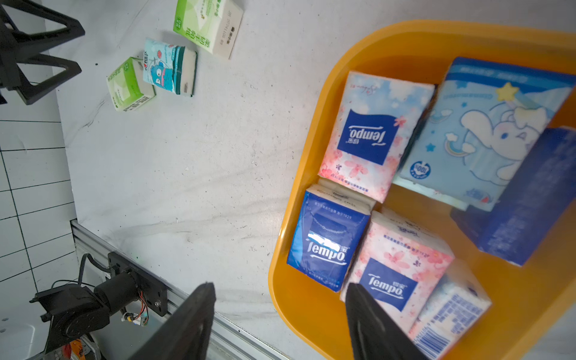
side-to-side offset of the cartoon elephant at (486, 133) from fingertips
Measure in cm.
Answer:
Right: 11 centimeters.
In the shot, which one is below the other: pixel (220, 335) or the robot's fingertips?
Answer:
Pixel (220, 335).
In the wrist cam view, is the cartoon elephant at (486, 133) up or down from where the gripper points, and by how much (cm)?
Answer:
Up: 6 centimeters.
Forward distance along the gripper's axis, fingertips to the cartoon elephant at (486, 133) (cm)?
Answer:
5 centimeters.
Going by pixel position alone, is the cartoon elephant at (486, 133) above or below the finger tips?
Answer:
Above.
